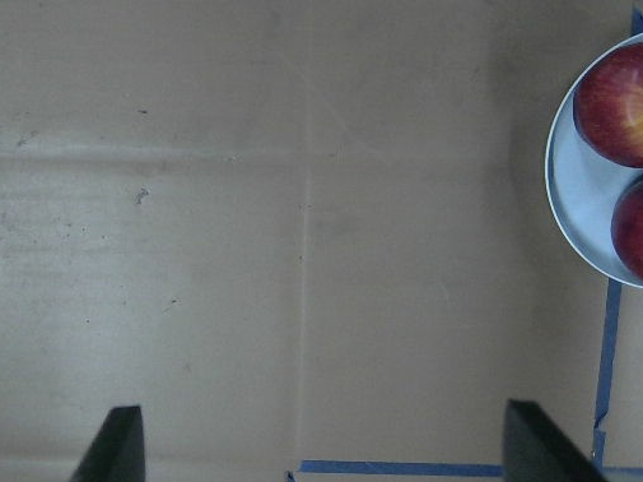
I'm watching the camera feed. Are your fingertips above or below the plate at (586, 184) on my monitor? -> In the image, the fingertips are below the plate at (586, 184).
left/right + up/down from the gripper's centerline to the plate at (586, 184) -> The in-plane displacement between the gripper axis and the plate amounts to 20.6 centimeters to the right and 4.6 centimeters up.
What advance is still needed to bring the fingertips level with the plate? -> The approach-axis offset between the TCP and the plate is 26.7 centimeters.
